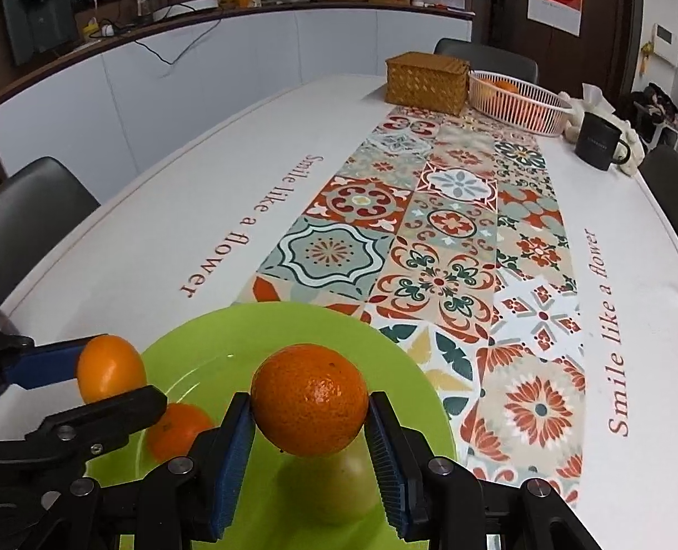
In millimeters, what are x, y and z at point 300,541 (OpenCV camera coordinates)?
(-18, 140, 139)

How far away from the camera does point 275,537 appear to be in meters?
0.141

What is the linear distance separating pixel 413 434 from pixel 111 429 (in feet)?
0.331

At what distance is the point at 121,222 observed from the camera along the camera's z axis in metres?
0.362

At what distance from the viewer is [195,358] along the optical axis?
0.211 meters

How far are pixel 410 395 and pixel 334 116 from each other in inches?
21.07

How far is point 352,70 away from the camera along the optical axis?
62.14 inches

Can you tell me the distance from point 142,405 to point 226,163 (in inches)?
16.22

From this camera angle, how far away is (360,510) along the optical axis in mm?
134

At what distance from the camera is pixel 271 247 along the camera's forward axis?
31.5 cm

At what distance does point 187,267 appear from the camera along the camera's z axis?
0.978 ft

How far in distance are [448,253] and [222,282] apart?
0.206 metres

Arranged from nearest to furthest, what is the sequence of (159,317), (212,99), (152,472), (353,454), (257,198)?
(152,472)
(353,454)
(159,317)
(257,198)
(212,99)

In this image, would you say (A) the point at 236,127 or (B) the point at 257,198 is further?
(A) the point at 236,127

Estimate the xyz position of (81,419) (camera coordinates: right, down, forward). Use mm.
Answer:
(-85, 46, 83)

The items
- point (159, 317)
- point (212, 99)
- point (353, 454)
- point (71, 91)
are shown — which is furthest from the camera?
point (212, 99)

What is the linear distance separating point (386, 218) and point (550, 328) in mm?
191

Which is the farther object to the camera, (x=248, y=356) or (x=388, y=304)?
(x=388, y=304)

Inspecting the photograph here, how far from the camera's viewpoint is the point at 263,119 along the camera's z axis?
587 millimetres

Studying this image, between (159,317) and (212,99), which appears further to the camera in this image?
(212,99)

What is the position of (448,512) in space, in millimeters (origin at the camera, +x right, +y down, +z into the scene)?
(25, 50, 58)

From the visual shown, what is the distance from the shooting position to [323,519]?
0.450 ft

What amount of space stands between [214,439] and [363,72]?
1863 millimetres
